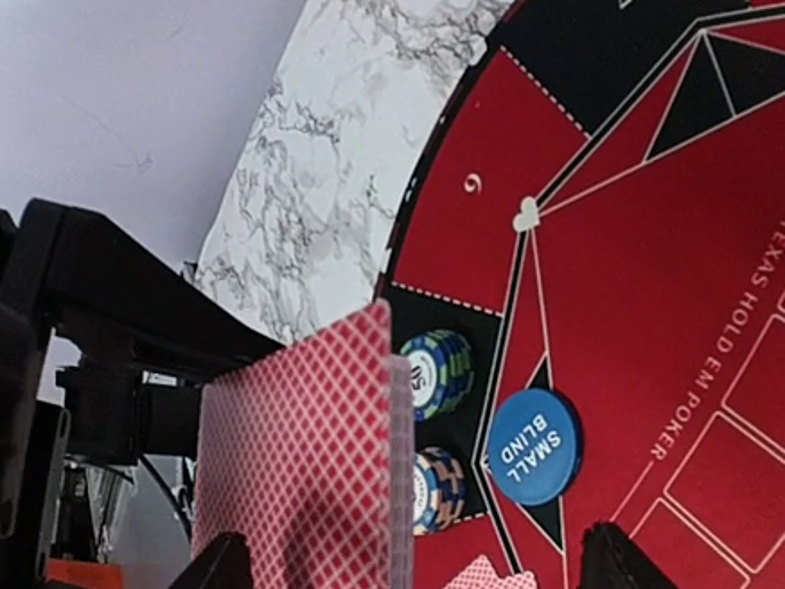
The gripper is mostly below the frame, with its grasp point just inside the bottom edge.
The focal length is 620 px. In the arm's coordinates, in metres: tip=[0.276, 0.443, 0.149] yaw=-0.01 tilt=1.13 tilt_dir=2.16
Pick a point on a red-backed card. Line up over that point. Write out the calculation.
Red-backed card: at (308, 431)
Where the gripper would land: (417, 562)
Offset right in the picture ≈ -0.007 m
Offset up in the picture ≈ 0.022 m
Picture right, in the arm's axes = (cos(yaw), sin(yaw)) = (cos(-0.01), sin(-0.01)) = (1.000, -0.010)
Picture up, in the arm's axes = (-sin(yaw), cos(yaw)) = (0.010, 1.000)
Move = offset right × picture right + offset up × picture up = -0.007 × (1.000, -0.010) + 0.022 × (0.010, 1.000) = (-0.007, 0.022) m
Target = tip + move = (0.276, 0.443) + (-0.007, 0.022) = (0.269, 0.465) m
Distance to move = √((-0.007)² + 0.022²) = 0.023 m
Lined up before moving (within 0.02 m)? 0.023 ≥ 0.02, so no
